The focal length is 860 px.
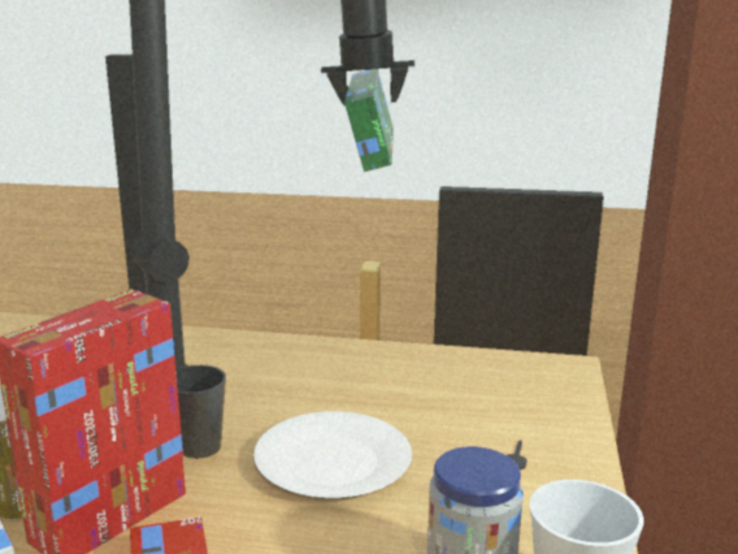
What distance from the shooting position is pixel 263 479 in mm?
925

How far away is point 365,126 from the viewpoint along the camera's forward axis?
107.2cm

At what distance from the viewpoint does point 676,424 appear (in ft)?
6.235

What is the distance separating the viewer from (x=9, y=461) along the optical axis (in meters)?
0.819

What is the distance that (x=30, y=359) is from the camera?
70.5 cm

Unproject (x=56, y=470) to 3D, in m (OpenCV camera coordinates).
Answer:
(-0.279, 0.173, 0.751)

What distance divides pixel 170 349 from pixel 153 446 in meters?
0.100

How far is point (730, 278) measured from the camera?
1.772m

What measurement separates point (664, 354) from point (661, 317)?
83 mm

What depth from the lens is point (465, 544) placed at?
2.363ft

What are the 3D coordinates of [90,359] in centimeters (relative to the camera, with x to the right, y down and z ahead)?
(-25.0, 7.4, 75.5)

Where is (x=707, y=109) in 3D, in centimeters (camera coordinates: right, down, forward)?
(63.2, -31.3, 166.7)

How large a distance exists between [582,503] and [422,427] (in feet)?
0.969

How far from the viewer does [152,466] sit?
2.778ft

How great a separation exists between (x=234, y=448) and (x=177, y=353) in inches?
5.91

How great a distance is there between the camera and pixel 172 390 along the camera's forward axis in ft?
2.775
